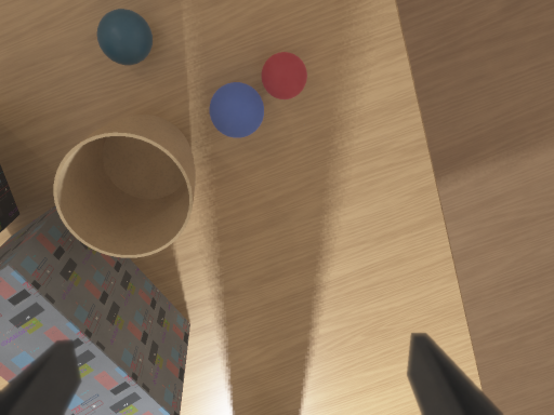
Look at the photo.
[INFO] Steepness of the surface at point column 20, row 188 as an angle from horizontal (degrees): 0°
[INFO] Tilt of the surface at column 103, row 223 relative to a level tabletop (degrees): 88°
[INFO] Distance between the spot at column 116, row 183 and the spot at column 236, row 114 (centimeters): 14 centimeters
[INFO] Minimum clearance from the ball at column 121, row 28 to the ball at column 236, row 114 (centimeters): 6 centimeters
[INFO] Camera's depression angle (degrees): 67°
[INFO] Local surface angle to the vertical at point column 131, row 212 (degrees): 6°
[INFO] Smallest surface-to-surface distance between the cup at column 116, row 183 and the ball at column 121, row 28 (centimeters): 4 centimeters
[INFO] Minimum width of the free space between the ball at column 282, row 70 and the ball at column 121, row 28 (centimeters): 9 centimeters
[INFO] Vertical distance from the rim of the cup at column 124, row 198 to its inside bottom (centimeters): 10 centimeters
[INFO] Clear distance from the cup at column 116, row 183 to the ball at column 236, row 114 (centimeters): 3 centimeters
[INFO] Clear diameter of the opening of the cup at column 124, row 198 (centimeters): 9 centimeters
